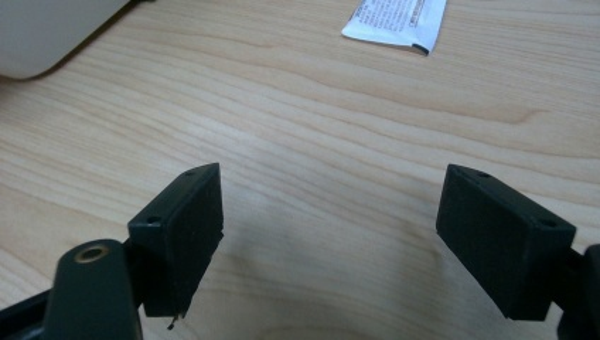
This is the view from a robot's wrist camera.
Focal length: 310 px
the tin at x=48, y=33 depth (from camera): 15.6cm
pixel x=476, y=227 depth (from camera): 7.7cm
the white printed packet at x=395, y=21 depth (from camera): 17.1cm
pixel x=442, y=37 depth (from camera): 16.9cm
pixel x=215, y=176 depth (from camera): 9.0cm
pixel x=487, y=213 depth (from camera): 7.4cm
